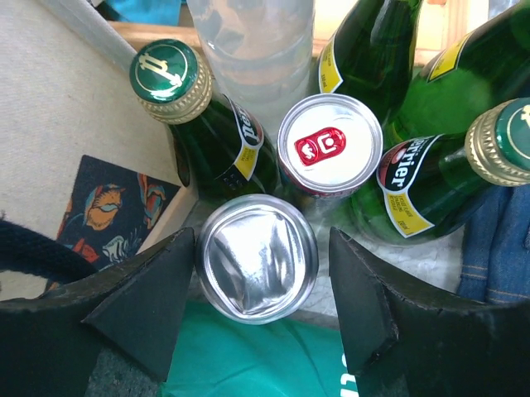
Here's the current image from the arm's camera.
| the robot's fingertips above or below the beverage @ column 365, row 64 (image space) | below |
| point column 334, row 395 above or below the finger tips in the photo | below |
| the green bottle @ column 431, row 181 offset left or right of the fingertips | right: 7.9 cm |
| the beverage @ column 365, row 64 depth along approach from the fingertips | 8.4 cm |
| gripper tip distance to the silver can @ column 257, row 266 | 2.8 cm |
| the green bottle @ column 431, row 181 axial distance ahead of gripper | 2.0 cm |
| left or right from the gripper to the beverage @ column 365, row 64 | right |
